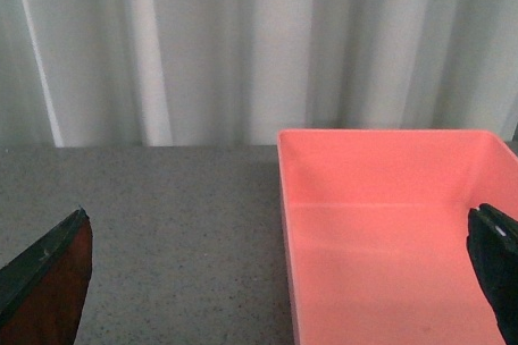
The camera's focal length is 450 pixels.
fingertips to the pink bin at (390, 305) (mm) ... 388
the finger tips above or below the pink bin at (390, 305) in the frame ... above
